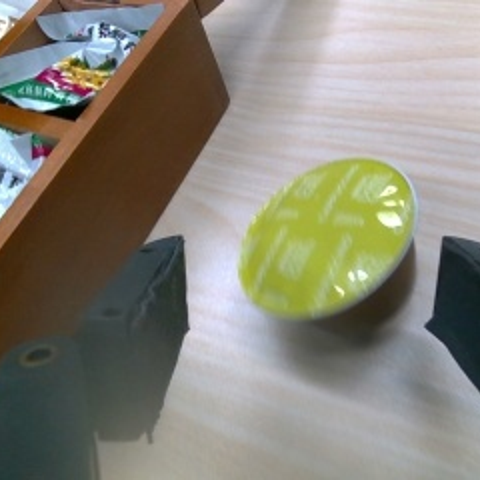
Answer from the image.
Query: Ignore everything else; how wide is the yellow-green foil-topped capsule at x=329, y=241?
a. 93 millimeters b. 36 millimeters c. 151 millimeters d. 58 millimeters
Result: d.
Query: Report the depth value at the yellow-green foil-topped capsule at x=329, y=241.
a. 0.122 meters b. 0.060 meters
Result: a.
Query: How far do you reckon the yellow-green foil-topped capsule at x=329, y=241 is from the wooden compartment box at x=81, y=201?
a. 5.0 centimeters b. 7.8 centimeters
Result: b.
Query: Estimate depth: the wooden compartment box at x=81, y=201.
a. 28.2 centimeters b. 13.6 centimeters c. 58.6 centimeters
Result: b.
